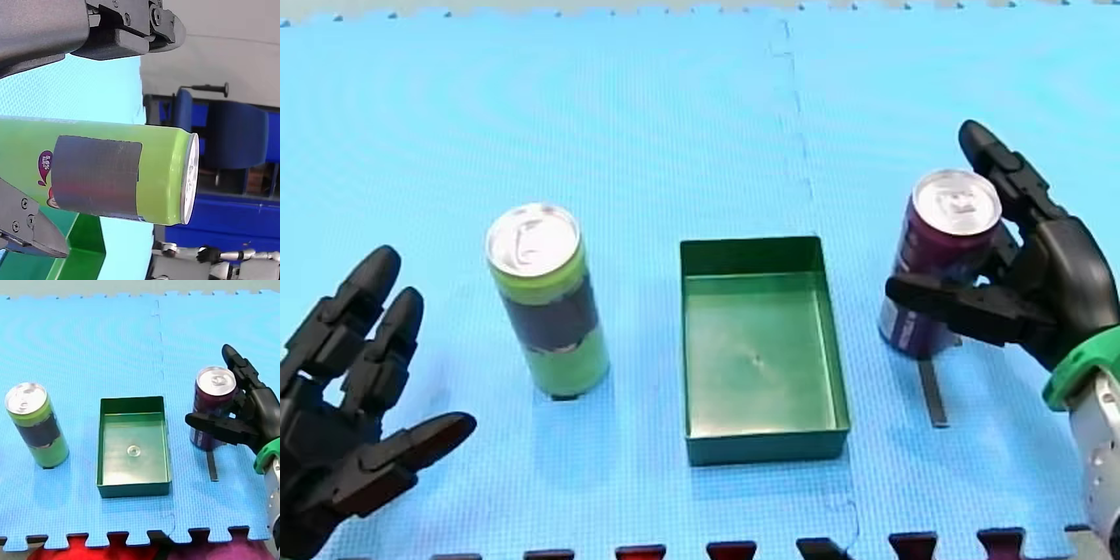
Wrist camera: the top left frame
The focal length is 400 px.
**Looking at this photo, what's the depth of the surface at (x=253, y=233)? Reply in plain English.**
The z-distance from the camera to the surface at (x=253, y=233) is 118.2 inches.

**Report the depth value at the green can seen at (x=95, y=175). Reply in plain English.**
Along the camera's viewing axis, the green can seen at (x=95, y=175) is 8.2 inches out.

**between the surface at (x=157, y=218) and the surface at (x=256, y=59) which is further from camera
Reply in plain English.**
Between the surface at (x=256, y=59) and the surface at (x=157, y=218), the one that lies farther from the camera is the surface at (x=256, y=59).

